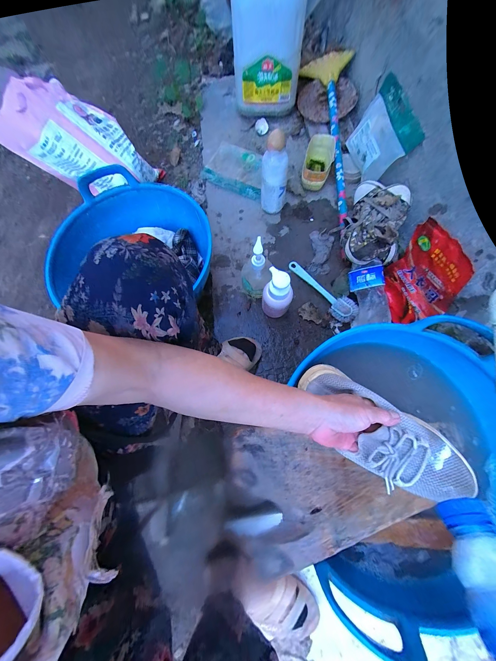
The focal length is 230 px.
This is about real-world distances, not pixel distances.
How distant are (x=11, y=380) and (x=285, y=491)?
315 millimetres

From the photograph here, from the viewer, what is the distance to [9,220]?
89.9 cm

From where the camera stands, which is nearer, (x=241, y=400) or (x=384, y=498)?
(x=241, y=400)

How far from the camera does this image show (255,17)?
0.566m

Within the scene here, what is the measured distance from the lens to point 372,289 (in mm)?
534

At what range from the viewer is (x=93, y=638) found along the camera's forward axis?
8.23 inches

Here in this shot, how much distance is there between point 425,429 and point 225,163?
874 millimetres

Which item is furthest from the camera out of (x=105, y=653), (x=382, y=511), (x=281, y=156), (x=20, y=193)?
(x=20, y=193)

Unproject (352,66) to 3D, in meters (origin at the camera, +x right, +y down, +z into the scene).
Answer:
(0.340, -0.862, 0.735)

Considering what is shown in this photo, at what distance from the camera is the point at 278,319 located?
23.10 inches

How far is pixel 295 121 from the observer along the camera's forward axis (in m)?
0.753

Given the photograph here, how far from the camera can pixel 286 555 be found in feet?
0.908

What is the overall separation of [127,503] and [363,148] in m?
0.948

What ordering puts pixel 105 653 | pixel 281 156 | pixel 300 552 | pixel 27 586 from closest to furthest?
pixel 27 586 < pixel 105 653 < pixel 300 552 < pixel 281 156

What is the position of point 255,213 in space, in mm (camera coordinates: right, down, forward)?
(22, -348, 670)

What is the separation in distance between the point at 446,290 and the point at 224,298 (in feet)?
1.642

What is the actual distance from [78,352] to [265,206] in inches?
24.65

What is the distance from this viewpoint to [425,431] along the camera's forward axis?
0.942 feet

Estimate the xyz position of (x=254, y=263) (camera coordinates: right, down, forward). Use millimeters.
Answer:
(15, -148, 494)

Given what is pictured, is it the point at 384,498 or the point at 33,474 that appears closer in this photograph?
the point at 33,474

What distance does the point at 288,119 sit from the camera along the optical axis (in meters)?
0.767

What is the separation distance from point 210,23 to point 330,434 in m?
1.798
